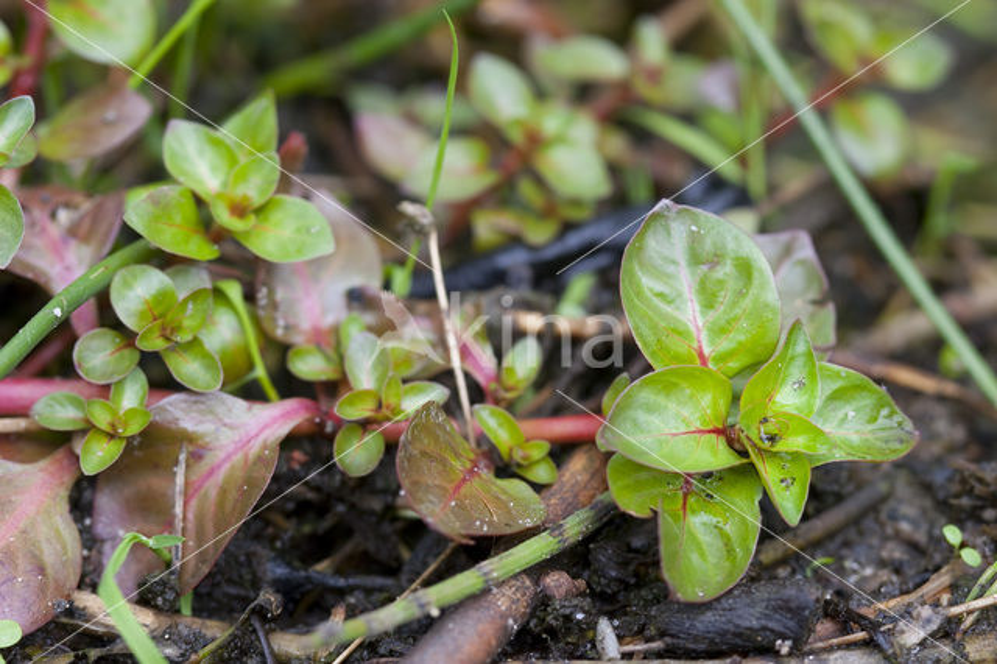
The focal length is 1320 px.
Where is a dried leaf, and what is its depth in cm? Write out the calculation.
Location: (460, 482)
Edges: (402, 437), (519, 530)
Size in pixels = √((519 - 402)² + (530 - 437)²) = 149 px
Real size ≈ 1.3 cm
Distance = focal length · real size / size in pixels = 1320 · 1.3 / 149 = 11.5 cm
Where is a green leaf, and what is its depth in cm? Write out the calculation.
Location: (698, 292)
Edges: (644, 223), (756, 363)
Size in pixels = √((756 - 644)² + (363 - 223)²) = 179 px
Real size ≈ 1.7 cm
Distance = focal length · real size / size in pixels = 1320 · 1.7 / 179 = 12.5 cm
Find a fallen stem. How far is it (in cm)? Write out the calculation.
Location: (466, 580)
Edges: (313, 649), (612, 512)
Size in pixels = √((612 - 313)² + (649 - 512)²) = 329 px
Real size ≈ 2.8 cm
Distance = focal length · real size / size in pixels = 1320 · 2.8 / 329 = 11.2 cm
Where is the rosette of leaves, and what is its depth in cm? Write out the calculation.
Location: (694, 401)
Edges: (700, 211), (740, 575)
Size in pixels = √((740 - 700)² + (575 - 211)²) = 366 px
Real size ≈ 3.3 cm
Distance = focal length · real size / size in pixels = 1320 · 3.3 / 366 = 11.9 cm
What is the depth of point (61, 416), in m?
0.12
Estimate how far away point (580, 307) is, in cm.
15.0
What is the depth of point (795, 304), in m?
0.13
